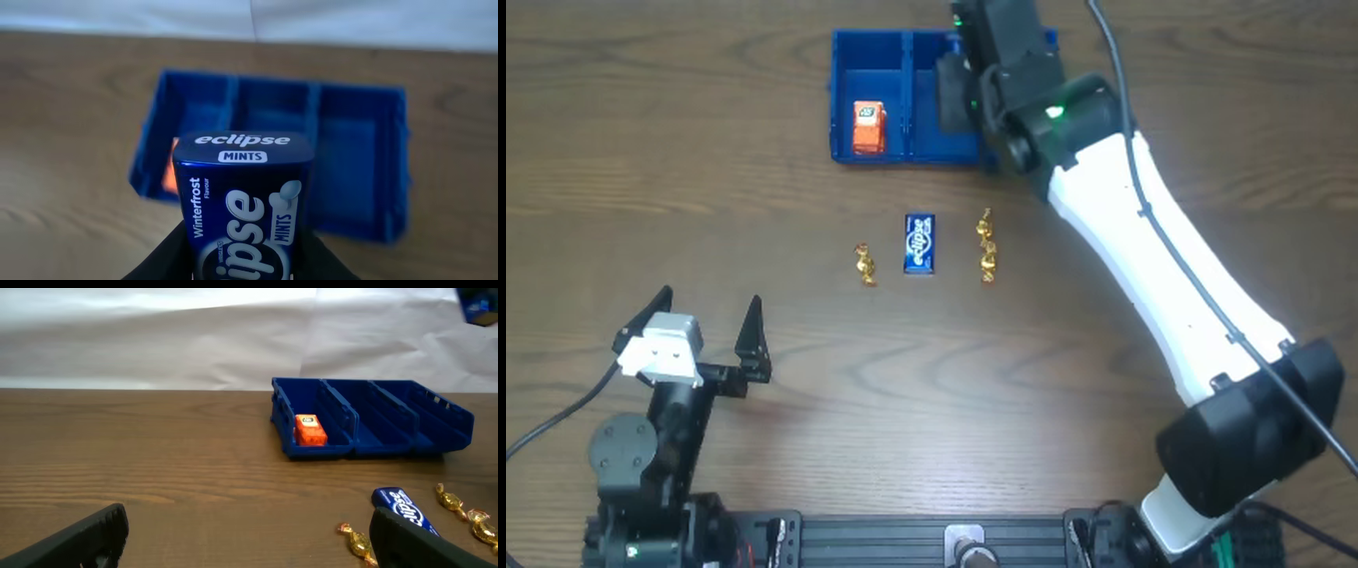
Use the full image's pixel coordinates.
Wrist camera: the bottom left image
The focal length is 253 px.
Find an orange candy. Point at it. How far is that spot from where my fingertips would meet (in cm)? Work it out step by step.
Where the fingertips would meet: at (244, 522), depth: about 9.6 cm
Orange candy: at (309, 431), depth: about 39.6 cm
Ahead = object depth - fingertip depth = 39.6 - 9.6 = 30.0 cm
Right of the fingertips: about 10.4 cm
Down from the fingertips: about -3.3 cm
Straight-line distance = sqrt(ahead^2 + right^2 + down^2) = sqrt(30.0^2 + 10.4^2 + (-3.3)^2) = 31.9 cm
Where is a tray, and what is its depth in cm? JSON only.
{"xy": [389, 448], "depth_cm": 39.6}
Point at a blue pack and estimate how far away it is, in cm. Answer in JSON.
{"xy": [404, 509], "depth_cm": 29.5}
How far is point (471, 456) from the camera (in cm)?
44.0
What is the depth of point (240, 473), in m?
0.373
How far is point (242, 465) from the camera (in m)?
0.387
